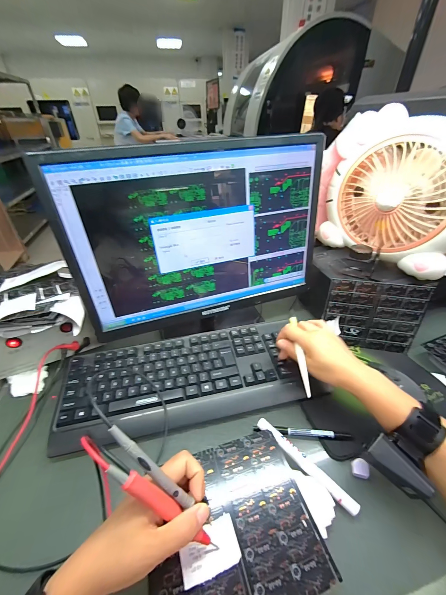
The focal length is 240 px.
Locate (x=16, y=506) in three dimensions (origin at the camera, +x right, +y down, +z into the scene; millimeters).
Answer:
(-275, 278, 325)

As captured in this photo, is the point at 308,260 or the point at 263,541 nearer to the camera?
the point at 263,541

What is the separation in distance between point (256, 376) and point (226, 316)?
0.592ft

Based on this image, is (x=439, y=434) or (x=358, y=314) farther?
(x=358, y=314)

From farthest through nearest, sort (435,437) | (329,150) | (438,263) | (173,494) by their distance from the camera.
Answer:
(329,150)
(438,263)
(435,437)
(173,494)

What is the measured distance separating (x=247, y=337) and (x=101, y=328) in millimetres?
265

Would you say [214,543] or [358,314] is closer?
[214,543]

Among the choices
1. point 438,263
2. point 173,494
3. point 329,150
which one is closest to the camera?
point 173,494

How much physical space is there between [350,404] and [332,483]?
4.95 inches

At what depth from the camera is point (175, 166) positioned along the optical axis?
1.172 feet

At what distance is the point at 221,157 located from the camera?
373mm

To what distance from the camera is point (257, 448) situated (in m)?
0.32

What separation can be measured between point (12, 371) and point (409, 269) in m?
0.76

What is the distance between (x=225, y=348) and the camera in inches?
17.80

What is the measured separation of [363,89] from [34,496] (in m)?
3.06

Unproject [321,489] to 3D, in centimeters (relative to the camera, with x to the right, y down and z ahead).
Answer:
(11.9, 23.1, 29.5)

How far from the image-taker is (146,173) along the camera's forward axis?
35.4 centimetres

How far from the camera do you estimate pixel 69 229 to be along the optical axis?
1.154 ft

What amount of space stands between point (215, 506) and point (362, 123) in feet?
2.11

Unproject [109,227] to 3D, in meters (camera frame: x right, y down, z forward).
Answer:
(-0.404, -0.250, 0.873)

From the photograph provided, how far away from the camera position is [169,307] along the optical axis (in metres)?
0.46

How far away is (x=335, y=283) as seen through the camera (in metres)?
0.45

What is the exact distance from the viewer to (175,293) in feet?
1.47
